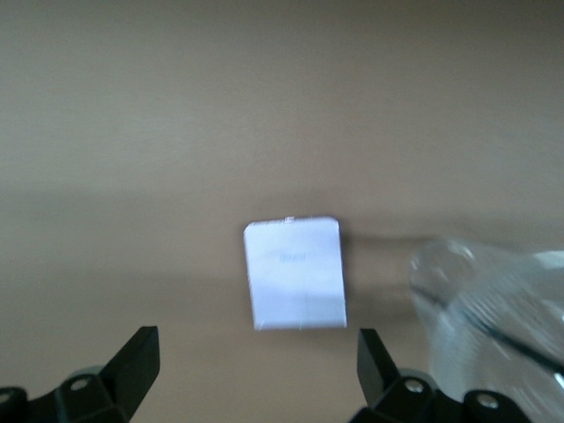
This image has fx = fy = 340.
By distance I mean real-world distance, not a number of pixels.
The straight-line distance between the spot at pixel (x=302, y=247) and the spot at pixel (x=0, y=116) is 11.0in.
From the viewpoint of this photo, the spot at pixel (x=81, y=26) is 10.7in away.
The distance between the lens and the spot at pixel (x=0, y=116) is 11.3in.
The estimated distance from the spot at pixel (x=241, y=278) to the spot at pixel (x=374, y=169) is 5.4in.
